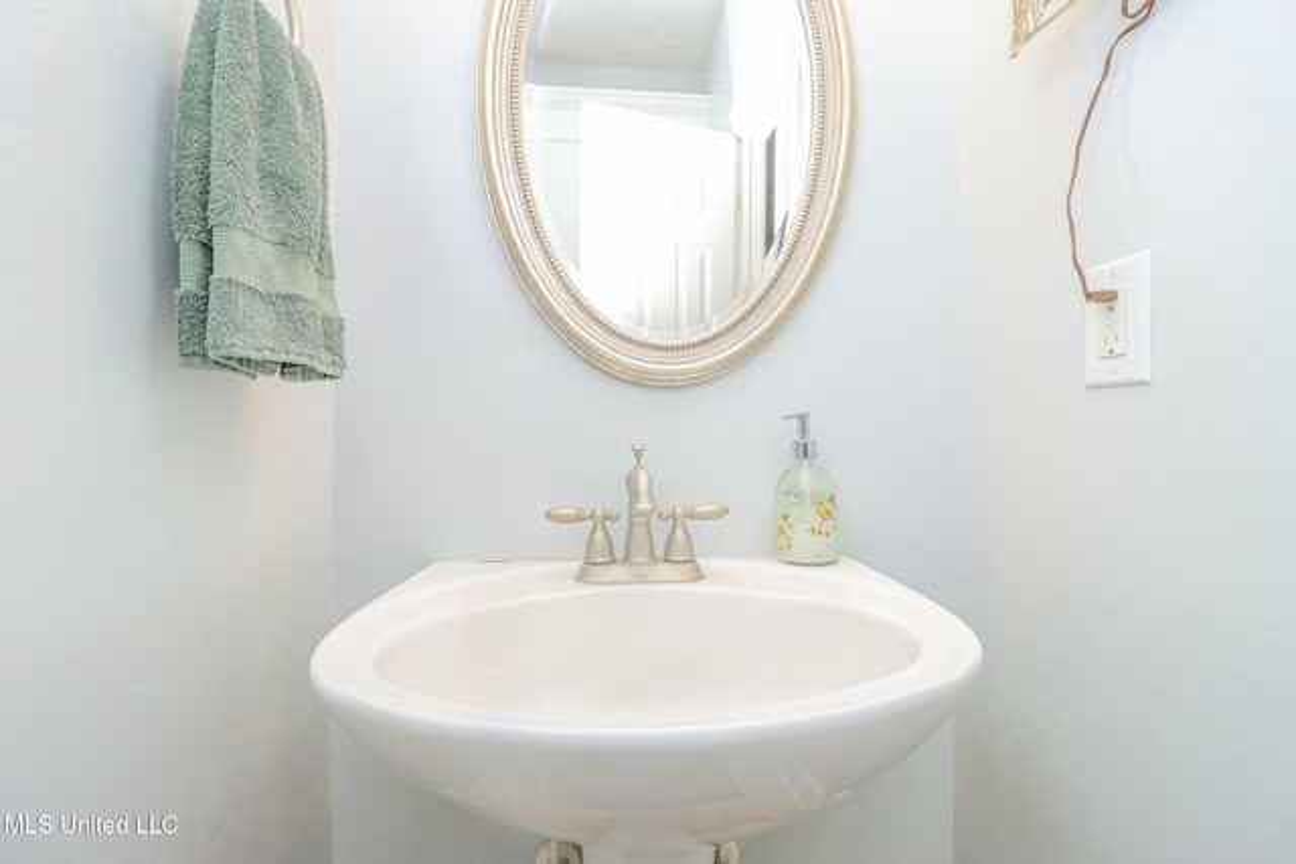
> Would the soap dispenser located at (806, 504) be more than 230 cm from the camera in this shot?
No
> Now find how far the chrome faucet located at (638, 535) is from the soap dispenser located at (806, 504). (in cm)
Approximately 20.5 cm.
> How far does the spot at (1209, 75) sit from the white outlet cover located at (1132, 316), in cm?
My estimate is 20.4 cm.
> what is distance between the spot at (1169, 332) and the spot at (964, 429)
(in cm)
It's about 34.7 cm.
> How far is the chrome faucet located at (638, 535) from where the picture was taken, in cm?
95.6 cm, roughly.
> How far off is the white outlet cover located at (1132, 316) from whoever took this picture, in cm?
That's 75.8 cm.
